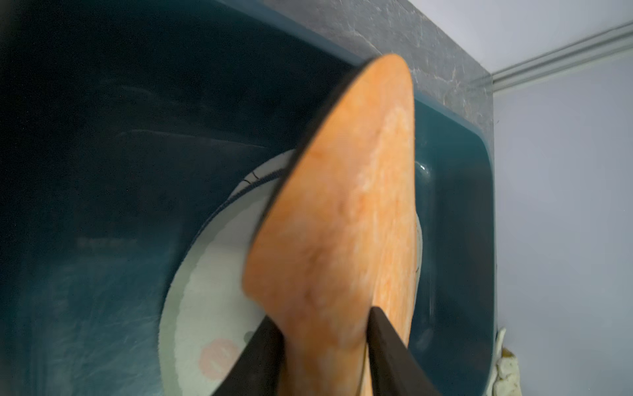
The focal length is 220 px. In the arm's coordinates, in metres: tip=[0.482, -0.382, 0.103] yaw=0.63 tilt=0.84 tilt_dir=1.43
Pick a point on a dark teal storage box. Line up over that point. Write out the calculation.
Dark teal storage box: at (455, 178)
Where the gripper would land: (317, 320)
Offset right in the picture ≈ 0.214 m
Offset up in the picture ≈ 0.083 m
Picture right, in the arm's axes = (cos(yaw), sin(yaw)) = (cos(0.63), sin(0.63)) = (0.808, 0.589)
Picture up, in the arm's axes = (-sin(yaw), cos(yaw)) = (-0.589, 0.808)
Move = offset right · picture right + offset up · picture up = 0.214 · (0.808, 0.589) + 0.083 · (-0.589, 0.808) = (0.124, 0.193) m
New position = tip + move = (0.482, -0.382) + (0.124, 0.193) = (0.606, -0.189) m
Length of the move = √(0.124² + 0.193²) = 0.229 m
Lined up before the move (within 0.02 m)? 0.229 ≥ 0.02, so no
